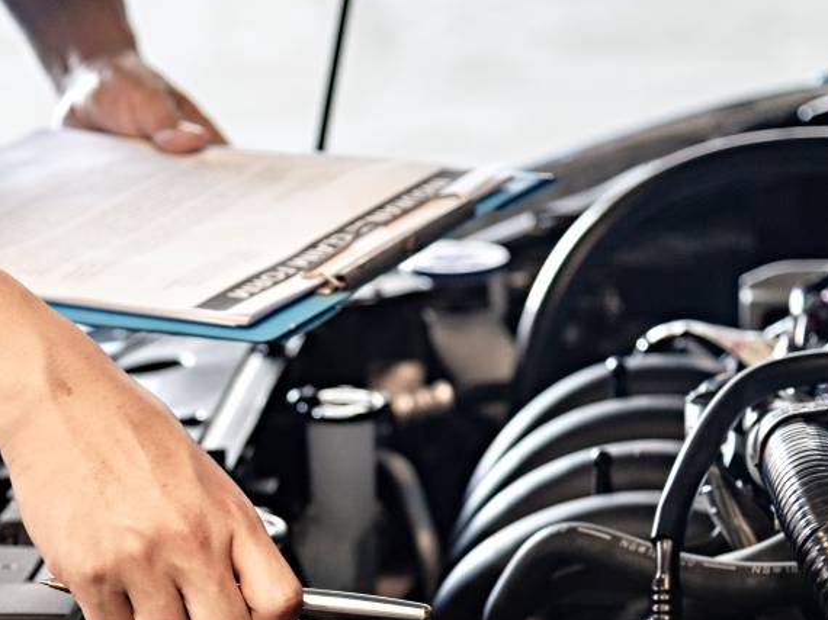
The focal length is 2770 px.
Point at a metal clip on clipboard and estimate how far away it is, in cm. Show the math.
Pixel: (419, 238)
Edges: (318, 291), (512, 167)
Apparent span = sqrt((512 - 318)**2 + (291 - 167)**2) = 230 px
Physical span ~ 10.8 cm
Distance from the camera = focal length * physical span / apparent span = 2770 * 10.8 / 230 = 130.1 cm
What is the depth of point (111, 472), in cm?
103.3
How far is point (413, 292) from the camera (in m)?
1.523
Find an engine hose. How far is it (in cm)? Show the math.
Pixel: (623, 575)
Edges: (501, 575), (805, 578)
Apparent span = sqrt((805 - 501)**2 + (578 - 575)**2) = 304 px
Physical span ~ 12.8 cm
Distance from the camera = focal length * physical span / apparent span = 2770 * 12.8 / 304 = 116.6 cm
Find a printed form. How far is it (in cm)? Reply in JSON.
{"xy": [179, 219], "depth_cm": 133.8}
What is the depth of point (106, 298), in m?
1.233
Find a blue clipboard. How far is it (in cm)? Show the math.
Pixel: (305, 305)
Edges: (76, 323), (549, 179)
Apparent span = sqrt((549 - 76)**2 + (323 - 179)**2) = 494 px
Physical span ~ 21.7 cm
Distance from the camera = focal length * physical span / apparent span = 2770 * 21.7 / 494 = 121.7 cm
